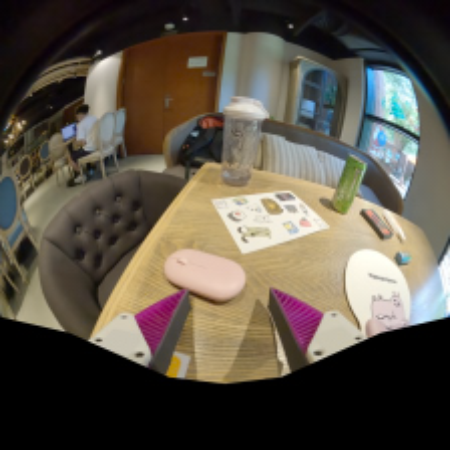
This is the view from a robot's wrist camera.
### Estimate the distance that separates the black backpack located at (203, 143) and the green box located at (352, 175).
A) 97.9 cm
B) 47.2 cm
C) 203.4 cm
A)

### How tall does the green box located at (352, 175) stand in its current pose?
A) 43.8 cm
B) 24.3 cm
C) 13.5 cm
C)

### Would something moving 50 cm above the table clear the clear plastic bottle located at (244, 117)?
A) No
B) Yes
B)

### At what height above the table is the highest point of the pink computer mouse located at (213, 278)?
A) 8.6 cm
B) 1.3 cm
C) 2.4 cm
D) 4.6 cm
C)

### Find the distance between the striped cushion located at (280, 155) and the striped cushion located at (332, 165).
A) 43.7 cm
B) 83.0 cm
A)

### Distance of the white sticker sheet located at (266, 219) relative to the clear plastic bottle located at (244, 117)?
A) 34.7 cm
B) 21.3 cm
B)

